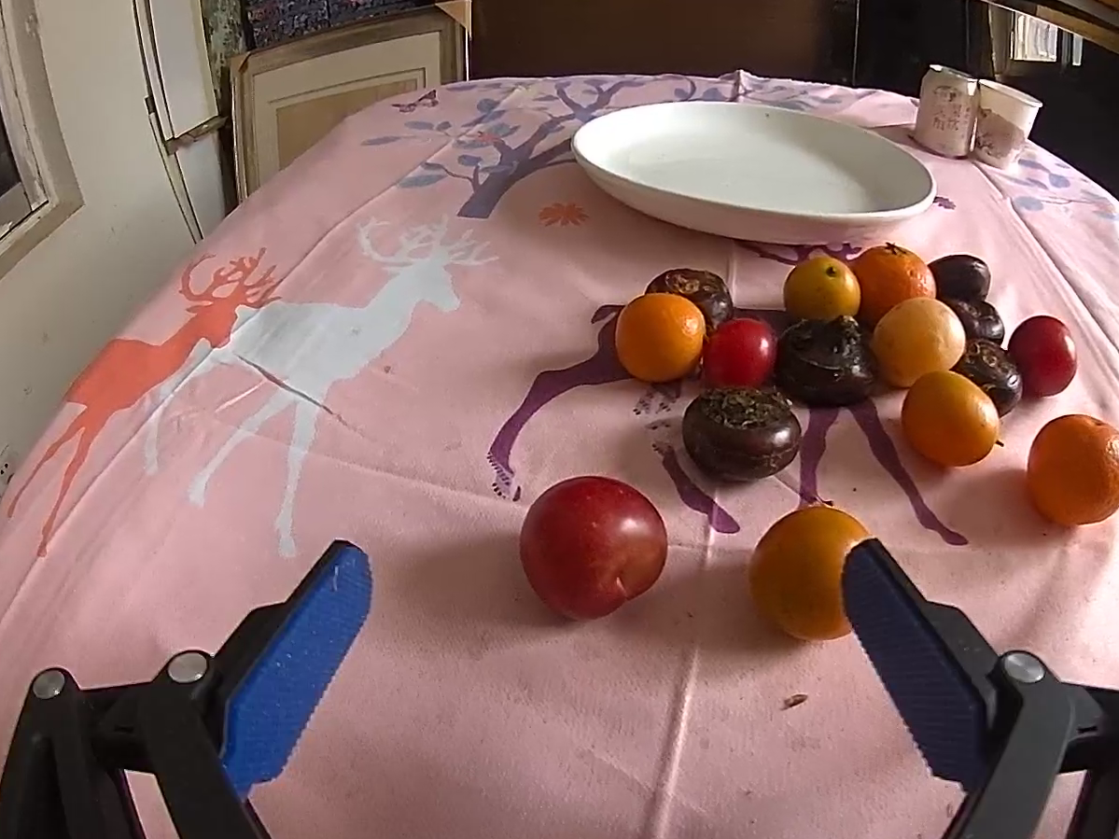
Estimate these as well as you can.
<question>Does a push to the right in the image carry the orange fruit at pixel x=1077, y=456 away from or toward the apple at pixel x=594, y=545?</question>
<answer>away from</answer>
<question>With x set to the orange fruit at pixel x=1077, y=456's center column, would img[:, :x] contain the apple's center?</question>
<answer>yes</answer>
